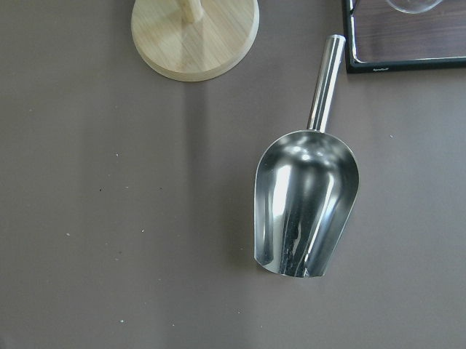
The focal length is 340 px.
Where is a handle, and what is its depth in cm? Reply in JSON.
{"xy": [336, 41], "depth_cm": 31.7}
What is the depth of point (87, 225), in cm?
37.6
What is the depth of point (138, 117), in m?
0.390
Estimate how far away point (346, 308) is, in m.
0.339
